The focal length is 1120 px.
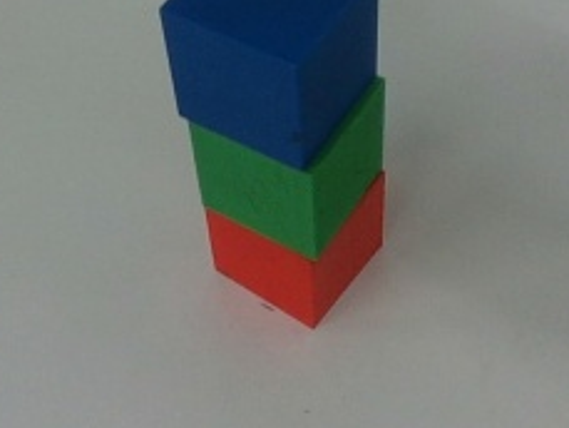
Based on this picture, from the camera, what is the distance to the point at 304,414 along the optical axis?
43.4 cm

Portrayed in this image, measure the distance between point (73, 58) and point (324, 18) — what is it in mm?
234

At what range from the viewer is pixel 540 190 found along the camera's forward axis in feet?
1.603

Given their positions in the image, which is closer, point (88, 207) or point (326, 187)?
point (326, 187)

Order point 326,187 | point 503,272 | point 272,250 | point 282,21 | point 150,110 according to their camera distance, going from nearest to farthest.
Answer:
1. point 282,21
2. point 326,187
3. point 272,250
4. point 503,272
5. point 150,110

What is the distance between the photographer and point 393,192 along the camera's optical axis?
1.614ft

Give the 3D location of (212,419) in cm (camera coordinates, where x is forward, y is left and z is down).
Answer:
(43.5, 2.8, 7.9)

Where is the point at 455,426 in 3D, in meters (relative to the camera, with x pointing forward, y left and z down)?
(0.429, -0.064, 0.079)

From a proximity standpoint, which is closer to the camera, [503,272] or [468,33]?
[503,272]

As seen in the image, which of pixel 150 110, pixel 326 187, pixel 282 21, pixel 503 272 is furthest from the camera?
pixel 150 110

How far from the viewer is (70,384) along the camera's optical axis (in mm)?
446

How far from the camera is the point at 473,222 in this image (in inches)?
18.92

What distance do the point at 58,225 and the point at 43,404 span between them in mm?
84

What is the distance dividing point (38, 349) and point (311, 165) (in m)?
0.154

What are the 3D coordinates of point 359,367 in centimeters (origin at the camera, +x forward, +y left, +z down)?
(44.4, -2.9, 6.0)

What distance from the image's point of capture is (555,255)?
47.0cm

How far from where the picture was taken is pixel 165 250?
18.85 inches

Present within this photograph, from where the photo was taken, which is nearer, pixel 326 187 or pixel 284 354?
pixel 326 187

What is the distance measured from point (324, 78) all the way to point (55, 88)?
219mm

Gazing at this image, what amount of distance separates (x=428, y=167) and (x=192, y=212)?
0.106 metres

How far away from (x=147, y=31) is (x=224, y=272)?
0.153m

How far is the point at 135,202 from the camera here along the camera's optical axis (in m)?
0.494

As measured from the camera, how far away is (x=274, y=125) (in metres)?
0.362
